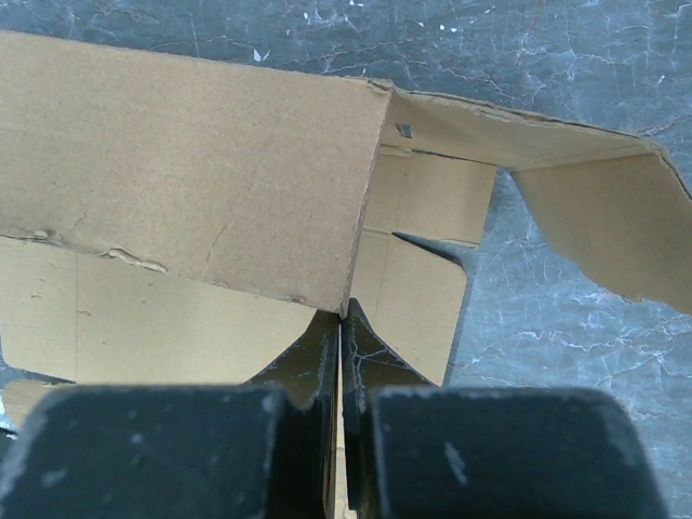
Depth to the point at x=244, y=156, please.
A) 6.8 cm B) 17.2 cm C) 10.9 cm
C)
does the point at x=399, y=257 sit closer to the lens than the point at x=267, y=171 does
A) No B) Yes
A)
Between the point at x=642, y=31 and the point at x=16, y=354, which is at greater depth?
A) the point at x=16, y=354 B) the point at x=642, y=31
A)
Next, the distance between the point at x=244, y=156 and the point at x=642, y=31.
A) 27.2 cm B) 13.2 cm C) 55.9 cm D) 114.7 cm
A)
